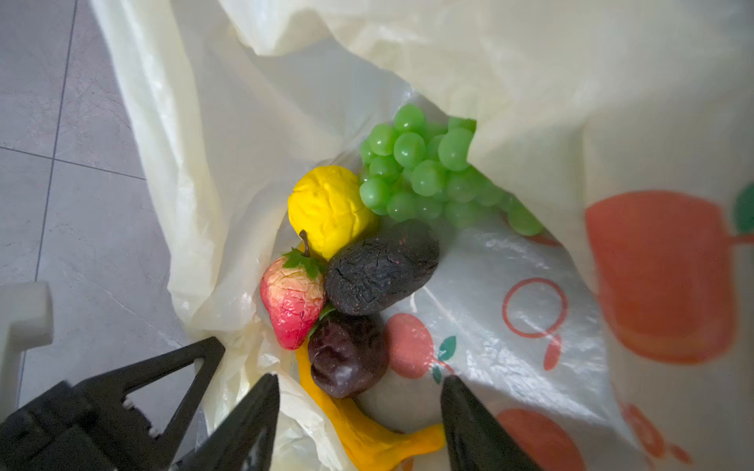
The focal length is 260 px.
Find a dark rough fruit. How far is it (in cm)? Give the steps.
Pixel: (346, 342)
Edges: (309, 359), (386, 347)
Apparent size = √((386 − 309)² + (359 − 347)²) = 78 px
Actual size ≈ 5.6 cm
Distance = focal length × actual size ÷ apparent size = 260 × 5.6 ÷ 78 = 18.7 cm
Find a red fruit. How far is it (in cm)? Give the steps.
Pixel: (291, 287)
Edges: (280, 257), (310, 328)
Apparent size = √((310 − 280)² + (328 − 257)²) = 77 px
Actual size ≈ 5.4 cm
Distance = focal length × actual size ÷ apparent size = 260 × 5.4 ÷ 77 = 18.2 cm
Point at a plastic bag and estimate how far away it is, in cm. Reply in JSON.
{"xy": [606, 92], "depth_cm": 6.1}
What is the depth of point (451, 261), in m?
0.186
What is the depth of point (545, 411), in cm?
14.6
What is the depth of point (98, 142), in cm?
37.3
